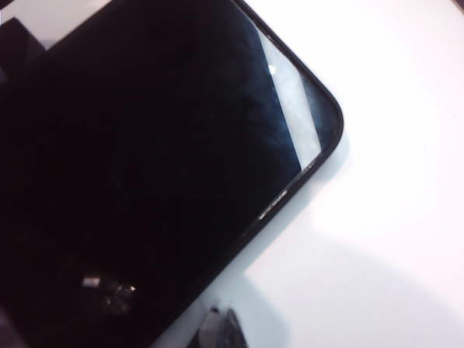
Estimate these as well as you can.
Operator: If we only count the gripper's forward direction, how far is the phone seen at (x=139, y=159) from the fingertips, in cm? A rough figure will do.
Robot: 4 cm
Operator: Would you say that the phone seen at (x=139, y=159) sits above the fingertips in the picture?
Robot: yes
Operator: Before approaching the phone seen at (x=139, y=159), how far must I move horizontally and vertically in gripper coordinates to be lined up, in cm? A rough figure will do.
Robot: left: 3 cm and up: 2 cm
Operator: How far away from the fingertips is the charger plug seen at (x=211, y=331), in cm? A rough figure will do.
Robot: 1 cm
